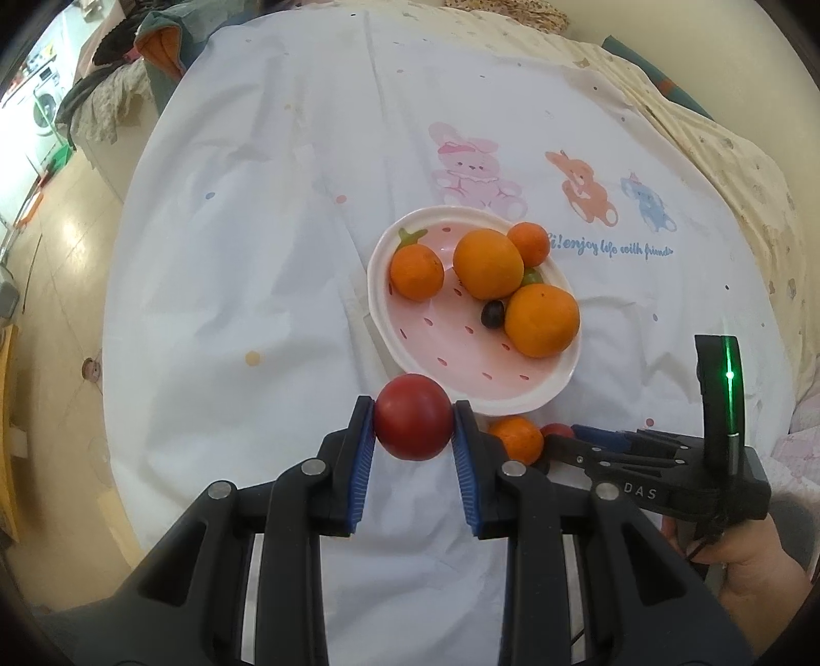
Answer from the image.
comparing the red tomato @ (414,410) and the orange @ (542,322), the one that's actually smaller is the red tomato.
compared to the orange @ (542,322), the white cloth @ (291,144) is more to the left in this shot.
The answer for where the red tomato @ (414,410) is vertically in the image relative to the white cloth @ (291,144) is down.
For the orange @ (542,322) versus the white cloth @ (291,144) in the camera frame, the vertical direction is down.
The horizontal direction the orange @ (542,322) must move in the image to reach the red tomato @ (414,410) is left.
